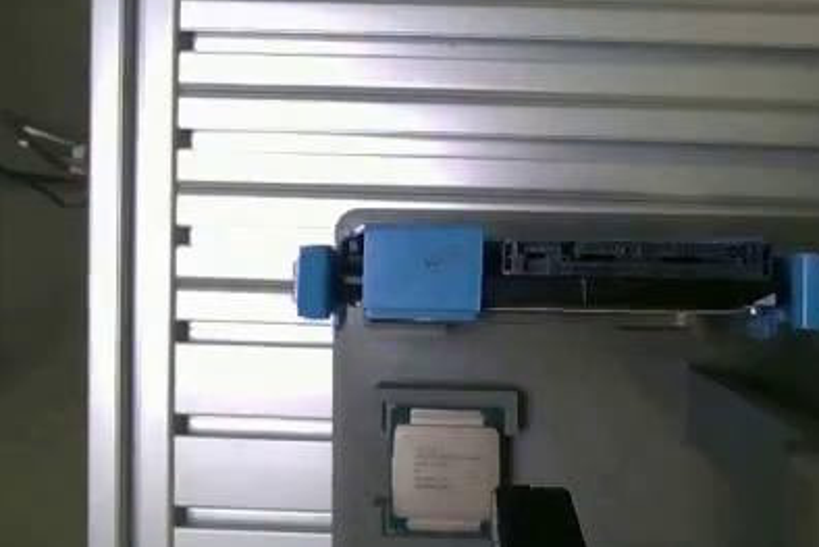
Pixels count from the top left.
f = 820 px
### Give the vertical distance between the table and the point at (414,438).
Approx. 2.0 centimeters.

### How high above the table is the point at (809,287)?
Approx. 16.4 centimeters.

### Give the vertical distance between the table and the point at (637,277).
Approx. 15.4 centimeters.

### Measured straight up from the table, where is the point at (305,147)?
Approx. 0.0 centimeters.

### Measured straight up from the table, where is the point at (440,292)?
Approx. 16.0 centimeters.

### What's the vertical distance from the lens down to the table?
Approx. 33.7 centimeters.

